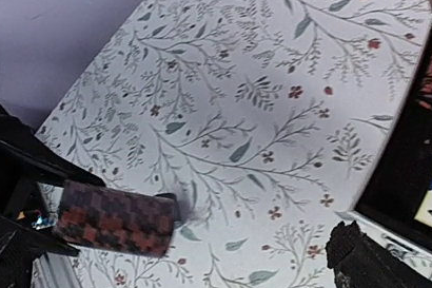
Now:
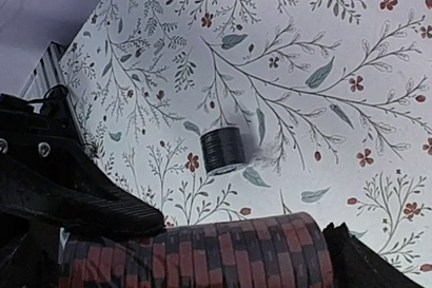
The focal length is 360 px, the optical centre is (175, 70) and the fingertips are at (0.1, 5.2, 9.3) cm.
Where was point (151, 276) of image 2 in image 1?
[96, 229]
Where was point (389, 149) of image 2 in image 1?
[293, 205]
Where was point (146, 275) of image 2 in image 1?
[94, 228]
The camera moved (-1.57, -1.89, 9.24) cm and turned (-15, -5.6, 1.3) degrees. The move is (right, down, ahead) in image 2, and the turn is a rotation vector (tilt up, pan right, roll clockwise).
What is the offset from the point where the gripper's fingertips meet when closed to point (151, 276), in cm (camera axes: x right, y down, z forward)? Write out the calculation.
In image 1: (96, 229)
Lens distortion: large, but it mostly cancels out here
Without the rotation = (96, 229) rotated by (15, 5.6, -1.3) degrees = (139, 126)
Shift in y = 126 - 276 = -150 px
Pixels from centre = 126 - 70 = 56 px
Depth = (focal length × move down - pixels from centre × move ahead) / shift = (360 × (-1.89) - 56 × 9.24) / (-150) = (-680.4 - 517.44) / (-150) = -1197.84 / (-150) = 8.0 cm
Right of the camera ≈ -0.6 cm
Down from the camera ≈ 5.2 cm
Offset = (right, down, depth) - fingertips = (-0.6, 5.2, 8.0) - (0.1, 5.2, 9.3) = (-0.7, 0.0, -1.3) cm
Is that point where the fingertips would close? yes
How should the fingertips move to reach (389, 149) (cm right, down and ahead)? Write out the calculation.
In image 1: (293, 205)
Lens distortion: too large to triangulate
Depth by eye ≈ 24.2 cm
Right of the camera ≈ 16.7 cm
Down from the camera ≈ 6.1 cm
Offset = (right, down, depth) - fingertips = (16.7, 6.1, 24.2) - (0.1, 5.2, 9.3) = (16.6, 0.9, 14.9) cm
Is that point where the fingertips would close? no
